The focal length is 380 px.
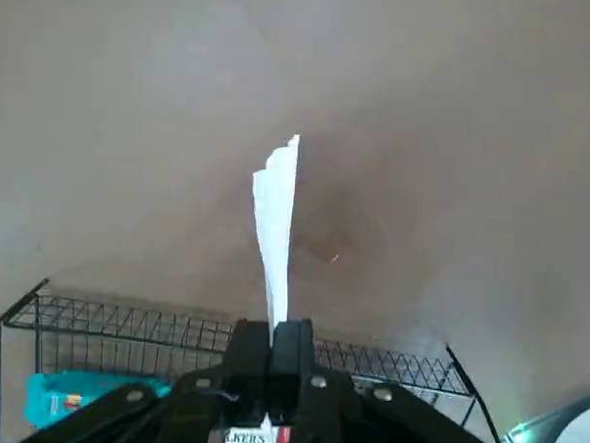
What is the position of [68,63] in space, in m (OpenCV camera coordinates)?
(-0.170, -0.119, 0.283)

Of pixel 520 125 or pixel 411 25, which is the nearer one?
pixel 411 25

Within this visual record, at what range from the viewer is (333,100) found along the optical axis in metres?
0.300

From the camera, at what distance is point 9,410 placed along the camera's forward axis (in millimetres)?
383

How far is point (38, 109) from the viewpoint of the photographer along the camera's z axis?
0.293 metres

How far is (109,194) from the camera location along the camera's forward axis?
31.8cm

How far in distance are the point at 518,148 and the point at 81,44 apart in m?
0.358

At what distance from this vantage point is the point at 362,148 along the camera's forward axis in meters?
0.314

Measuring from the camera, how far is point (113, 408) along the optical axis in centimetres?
8.9

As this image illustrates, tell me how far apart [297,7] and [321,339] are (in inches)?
11.52

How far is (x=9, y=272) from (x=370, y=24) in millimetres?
372

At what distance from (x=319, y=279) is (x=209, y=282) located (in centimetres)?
10.1

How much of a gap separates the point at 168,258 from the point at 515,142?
0.317 metres

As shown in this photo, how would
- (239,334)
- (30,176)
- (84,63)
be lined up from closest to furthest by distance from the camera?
(239,334) < (84,63) < (30,176)

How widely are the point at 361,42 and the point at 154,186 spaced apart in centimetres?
20.2

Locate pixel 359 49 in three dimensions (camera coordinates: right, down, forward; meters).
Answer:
(0.049, -0.132, 0.288)

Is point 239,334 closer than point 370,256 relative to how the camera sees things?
Yes

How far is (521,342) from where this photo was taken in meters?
0.387

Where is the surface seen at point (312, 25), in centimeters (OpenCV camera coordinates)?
(1.3, -14.6, 28.2)

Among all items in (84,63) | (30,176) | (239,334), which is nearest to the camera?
(239,334)

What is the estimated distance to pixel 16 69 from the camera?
0.283 m

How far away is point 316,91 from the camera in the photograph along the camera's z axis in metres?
0.298

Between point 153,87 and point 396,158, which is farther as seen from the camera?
point 396,158
